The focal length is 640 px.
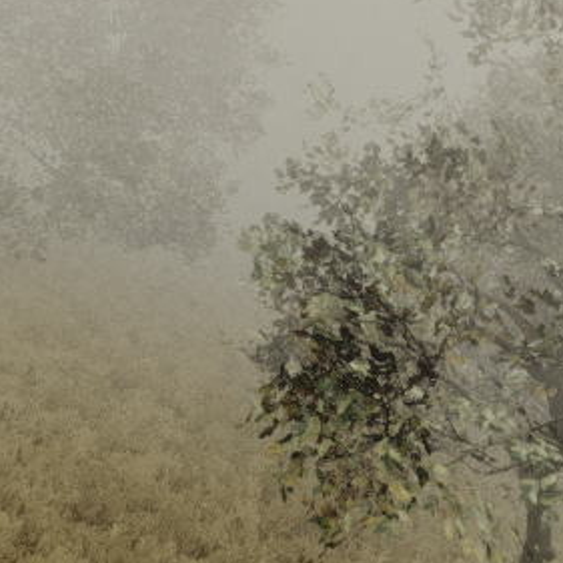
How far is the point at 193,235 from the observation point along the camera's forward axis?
25307 millimetres

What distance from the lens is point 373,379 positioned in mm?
6227

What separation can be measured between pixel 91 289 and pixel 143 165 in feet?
15.1

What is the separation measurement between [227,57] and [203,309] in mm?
10214

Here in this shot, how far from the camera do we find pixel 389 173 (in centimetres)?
1235

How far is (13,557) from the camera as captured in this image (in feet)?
25.9

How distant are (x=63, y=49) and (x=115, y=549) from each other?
2022 cm

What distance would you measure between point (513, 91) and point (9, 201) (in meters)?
15.4

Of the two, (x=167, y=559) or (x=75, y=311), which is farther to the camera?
(x=75, y=311)

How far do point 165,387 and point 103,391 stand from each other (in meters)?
1.38

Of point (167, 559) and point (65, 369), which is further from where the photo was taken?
point (65, 369)

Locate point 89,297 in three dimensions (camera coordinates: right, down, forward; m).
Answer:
(-5.94, 0.25, 21.44)

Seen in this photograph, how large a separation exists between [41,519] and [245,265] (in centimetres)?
3349

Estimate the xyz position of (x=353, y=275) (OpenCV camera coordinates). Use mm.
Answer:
(961, -142, 8349)

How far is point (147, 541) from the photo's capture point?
9313 mm

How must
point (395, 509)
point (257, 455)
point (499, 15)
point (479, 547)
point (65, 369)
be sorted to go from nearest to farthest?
point (479, 547), point (395, 509), point (499, 15), point (257, 455), point (65, 369)

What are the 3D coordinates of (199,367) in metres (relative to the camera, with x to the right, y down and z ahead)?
(-2.07, 2.07, 18.09)

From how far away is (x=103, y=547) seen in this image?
8294 millimetres

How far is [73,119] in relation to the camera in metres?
21.2

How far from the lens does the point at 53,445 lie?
33.6ft

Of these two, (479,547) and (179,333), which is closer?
(479,547)

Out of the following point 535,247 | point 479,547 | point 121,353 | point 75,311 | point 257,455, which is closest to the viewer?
point 479,547

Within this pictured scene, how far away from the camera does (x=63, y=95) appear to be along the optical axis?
2027 centimetres
